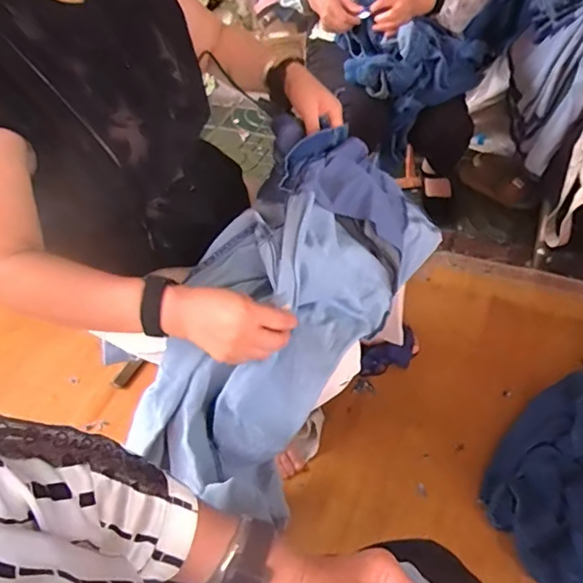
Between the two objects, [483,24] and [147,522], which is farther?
[483,24]

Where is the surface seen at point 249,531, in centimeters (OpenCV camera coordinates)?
(-3.6, 21.0, 43.8)

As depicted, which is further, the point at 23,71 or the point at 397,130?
the point at 397,130

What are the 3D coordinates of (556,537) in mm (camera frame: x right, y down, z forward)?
(424, 393, 802)

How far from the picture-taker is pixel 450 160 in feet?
4.36

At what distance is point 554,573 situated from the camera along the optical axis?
80.4 cm

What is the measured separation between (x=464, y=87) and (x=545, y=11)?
0.23 m

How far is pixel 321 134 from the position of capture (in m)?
0.78

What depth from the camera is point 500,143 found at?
1574mm

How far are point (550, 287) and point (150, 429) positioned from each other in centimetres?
98.0

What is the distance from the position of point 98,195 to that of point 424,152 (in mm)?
856

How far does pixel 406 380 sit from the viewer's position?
1.09 metres

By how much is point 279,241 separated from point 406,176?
1037mm

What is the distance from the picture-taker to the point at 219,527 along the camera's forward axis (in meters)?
0.43

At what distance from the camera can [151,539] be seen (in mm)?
402

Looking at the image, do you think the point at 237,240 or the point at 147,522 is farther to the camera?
the point at 237,240

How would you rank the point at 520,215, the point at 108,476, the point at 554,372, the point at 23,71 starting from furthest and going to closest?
the point at 520,215
the point at 554,372
the point at 23,71
the point at 108,476

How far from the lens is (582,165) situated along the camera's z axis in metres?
1.01

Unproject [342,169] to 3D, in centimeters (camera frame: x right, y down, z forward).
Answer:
(7.7, -18.4, 75.7)

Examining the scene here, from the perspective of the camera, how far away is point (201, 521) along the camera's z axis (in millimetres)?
436

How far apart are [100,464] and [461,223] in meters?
1.24

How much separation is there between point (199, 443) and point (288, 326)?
0.25 metres

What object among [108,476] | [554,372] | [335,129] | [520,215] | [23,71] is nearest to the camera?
[108,476]
